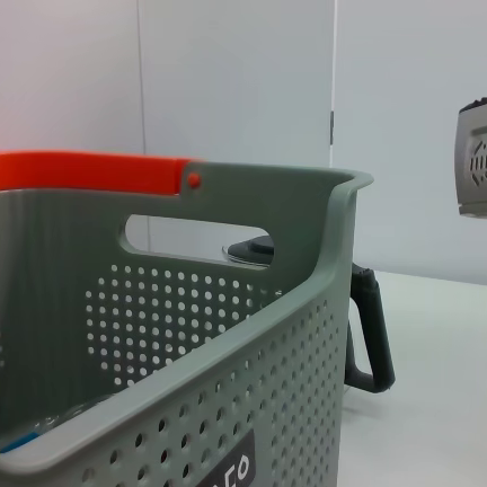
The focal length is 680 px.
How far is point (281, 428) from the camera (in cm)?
27.9
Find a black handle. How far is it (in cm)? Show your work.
Pixel: (364, 286)
Opposite edges: (369, 269), (369, 391)
Apparent size = 391 − 269 = 122 px
Real size ≈ 9.2 cm
Depth = focal length × real size ÷ apparent size = 680 × 9.2 ÷ 122 = 51.3 cm
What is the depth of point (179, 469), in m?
0.211
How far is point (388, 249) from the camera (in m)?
0.920
